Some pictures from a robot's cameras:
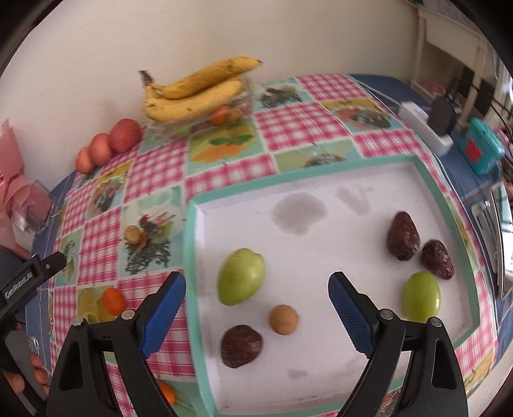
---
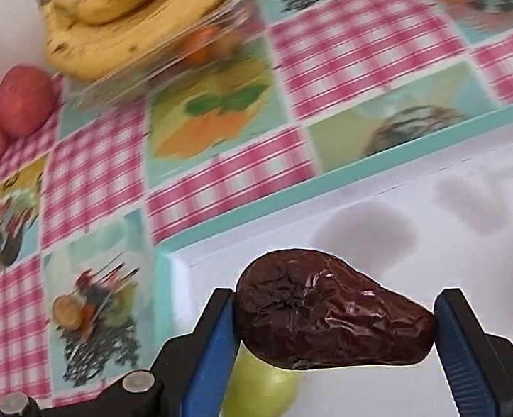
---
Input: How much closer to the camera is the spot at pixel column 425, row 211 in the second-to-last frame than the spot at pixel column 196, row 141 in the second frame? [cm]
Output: 13.8 cm
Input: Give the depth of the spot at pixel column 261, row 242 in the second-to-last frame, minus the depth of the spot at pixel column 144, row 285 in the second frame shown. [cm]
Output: -8.7 cm
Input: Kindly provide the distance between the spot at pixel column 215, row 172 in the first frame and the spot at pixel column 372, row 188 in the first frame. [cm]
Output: 20.1 cm
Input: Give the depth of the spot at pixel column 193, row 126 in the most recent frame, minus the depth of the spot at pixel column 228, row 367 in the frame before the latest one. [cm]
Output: 17.5 cm
